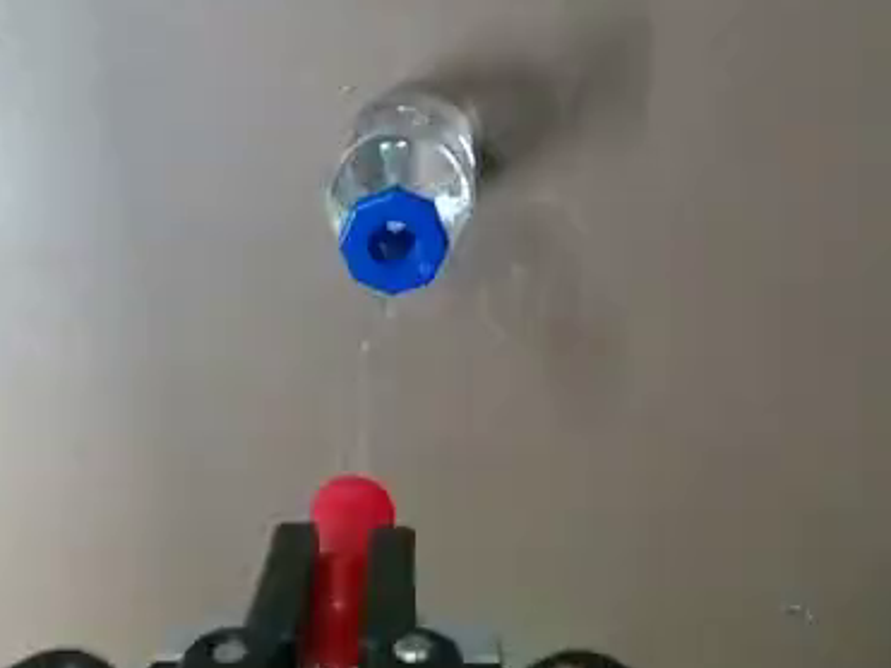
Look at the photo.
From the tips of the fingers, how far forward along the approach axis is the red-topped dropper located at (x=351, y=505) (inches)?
0.3 in
